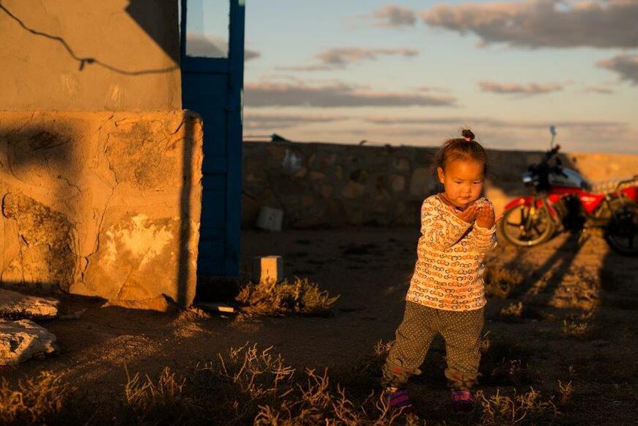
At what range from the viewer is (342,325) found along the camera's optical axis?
6.24 m

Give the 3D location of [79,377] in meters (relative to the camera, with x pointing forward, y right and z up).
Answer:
(4.06, -1.19, -0.82)

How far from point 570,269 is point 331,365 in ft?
19.5

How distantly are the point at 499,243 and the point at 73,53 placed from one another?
24.7ft

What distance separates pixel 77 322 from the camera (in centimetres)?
508

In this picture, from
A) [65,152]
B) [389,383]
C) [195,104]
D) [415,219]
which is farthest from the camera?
[415,219]

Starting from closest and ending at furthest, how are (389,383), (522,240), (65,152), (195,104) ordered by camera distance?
(389,383) → (65,152) → (195,104) → (522,240)

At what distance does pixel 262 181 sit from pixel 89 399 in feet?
31.7

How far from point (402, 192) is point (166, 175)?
28.2 ft

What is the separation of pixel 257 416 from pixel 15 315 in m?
2.20

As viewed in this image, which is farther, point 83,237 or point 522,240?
point 522,240

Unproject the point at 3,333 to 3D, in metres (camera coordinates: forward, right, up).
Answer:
(4.27, -1.64, -0.63)

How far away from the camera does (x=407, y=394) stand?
4.11 metres

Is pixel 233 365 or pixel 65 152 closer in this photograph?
pixel 233 365

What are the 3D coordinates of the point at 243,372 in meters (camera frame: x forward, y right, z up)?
(4.20, -0.39, -0.82)

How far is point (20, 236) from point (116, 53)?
5.20 feet

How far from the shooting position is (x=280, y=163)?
1334 cm

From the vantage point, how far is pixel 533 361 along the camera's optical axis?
5.25 metres

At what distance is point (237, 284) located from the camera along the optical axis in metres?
6.81

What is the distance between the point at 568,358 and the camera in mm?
5369

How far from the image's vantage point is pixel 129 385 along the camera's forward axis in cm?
364

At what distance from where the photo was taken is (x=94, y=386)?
3947 millimetres
